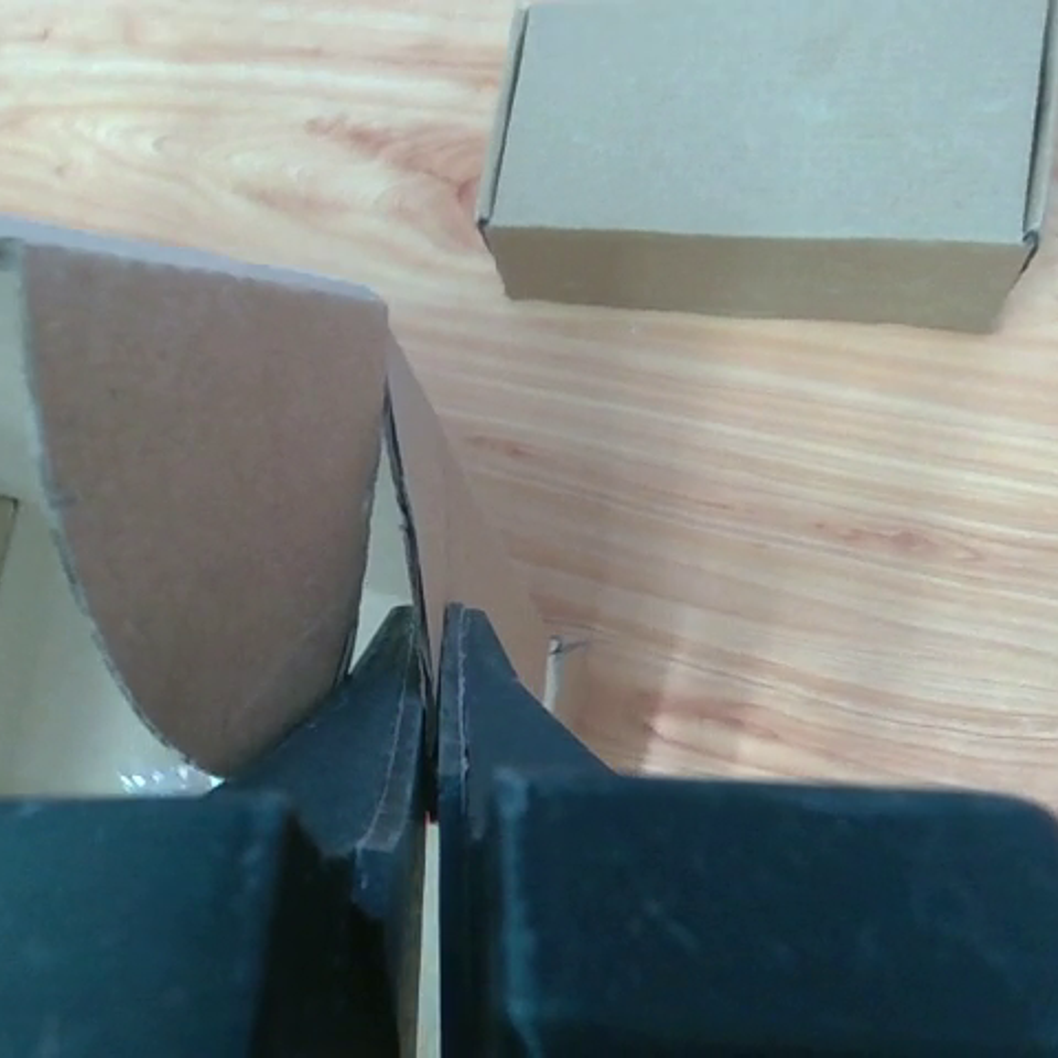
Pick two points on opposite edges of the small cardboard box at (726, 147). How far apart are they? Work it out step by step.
Real size ≈ 18.1 cm
Endpoints: (494, 133), (1051, 167)
Size in the image = √((1051 − 494)² + (167 − 133)²) = 558 px
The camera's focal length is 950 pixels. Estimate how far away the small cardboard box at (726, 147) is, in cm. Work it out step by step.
Depth = focal length × real size / size in the image = 950 × 18.1 / 558 = 30.8 cm
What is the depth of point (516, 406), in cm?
38.0
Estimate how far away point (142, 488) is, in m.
0.09
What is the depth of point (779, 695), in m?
0.33
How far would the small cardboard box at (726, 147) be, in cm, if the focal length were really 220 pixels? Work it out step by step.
Depth = focal length × real size / size in the image = 220 × 18.1 / 558 = 7.1 cm
